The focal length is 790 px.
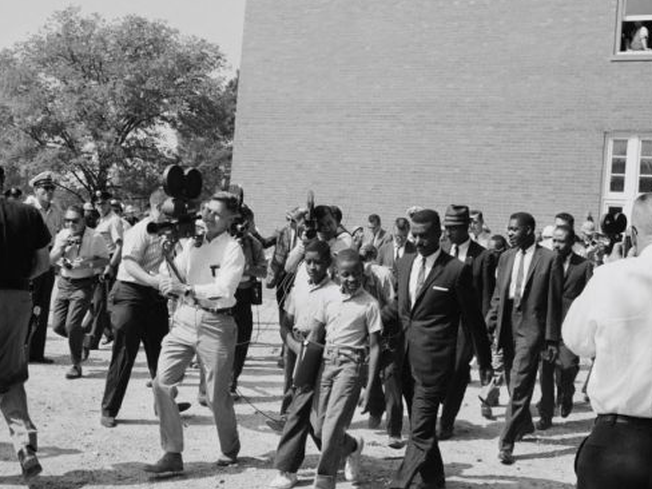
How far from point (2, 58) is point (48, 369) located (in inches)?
1890

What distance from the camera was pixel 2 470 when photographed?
575 cm

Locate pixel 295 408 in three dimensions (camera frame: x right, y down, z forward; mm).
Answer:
(-213, 1165, 5636)

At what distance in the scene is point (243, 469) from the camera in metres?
6.07

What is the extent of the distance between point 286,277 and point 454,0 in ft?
35.5

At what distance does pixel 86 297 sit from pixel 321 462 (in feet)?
15.0

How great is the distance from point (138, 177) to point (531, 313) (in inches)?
1892

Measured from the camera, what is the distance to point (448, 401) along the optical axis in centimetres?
733

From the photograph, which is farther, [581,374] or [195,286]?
[581,374]

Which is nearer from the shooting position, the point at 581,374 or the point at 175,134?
the point at 581,374

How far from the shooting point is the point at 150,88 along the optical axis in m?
50.7

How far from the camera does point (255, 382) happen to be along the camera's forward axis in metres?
9.44

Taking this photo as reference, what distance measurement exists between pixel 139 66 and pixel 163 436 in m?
47.8

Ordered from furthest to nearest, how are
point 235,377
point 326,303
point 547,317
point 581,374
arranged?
point 581,374
point 235,377
point 547,317
point 326,303

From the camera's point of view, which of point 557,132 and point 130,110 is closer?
point 557,132

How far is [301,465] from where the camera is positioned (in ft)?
20.2

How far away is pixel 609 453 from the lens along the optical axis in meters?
3.19

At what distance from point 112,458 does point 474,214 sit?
964 cm

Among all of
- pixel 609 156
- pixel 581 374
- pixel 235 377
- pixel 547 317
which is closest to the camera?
pixel 547 317

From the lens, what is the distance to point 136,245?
6.92 m

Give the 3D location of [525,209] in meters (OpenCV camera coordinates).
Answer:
(4.13, -0.73, 16.20)

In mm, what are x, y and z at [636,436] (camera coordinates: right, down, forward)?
(1250, 771, 3167)

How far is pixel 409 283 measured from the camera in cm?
615
